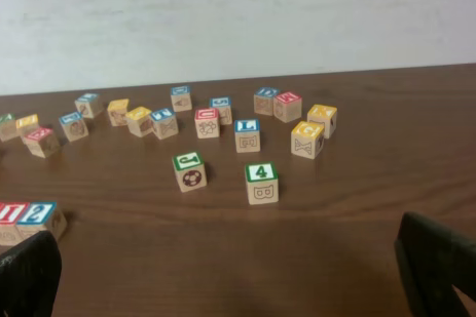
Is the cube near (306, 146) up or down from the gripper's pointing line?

down

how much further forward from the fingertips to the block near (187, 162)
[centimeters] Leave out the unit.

24.5

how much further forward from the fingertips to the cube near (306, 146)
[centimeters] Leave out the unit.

27.3

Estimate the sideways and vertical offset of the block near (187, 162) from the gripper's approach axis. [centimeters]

3.5 left / 11.1 down

